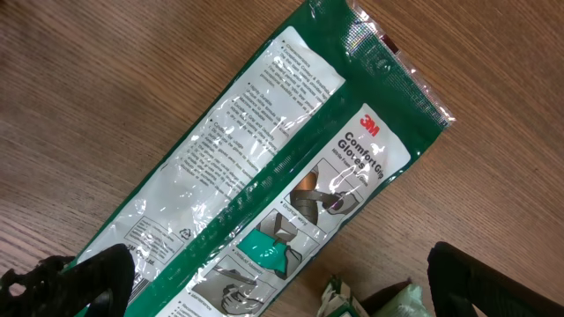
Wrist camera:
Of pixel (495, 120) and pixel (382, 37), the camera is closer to pixel (382, 37).
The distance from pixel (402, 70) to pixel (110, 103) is 201 millimetres.
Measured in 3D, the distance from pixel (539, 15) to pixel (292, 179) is 227 millimetres.
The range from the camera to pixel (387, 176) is 214 millimetres.
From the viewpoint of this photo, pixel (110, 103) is 185 millimetres away.
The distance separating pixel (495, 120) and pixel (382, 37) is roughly 120 millimetres.
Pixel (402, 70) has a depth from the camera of 205 millimetres.
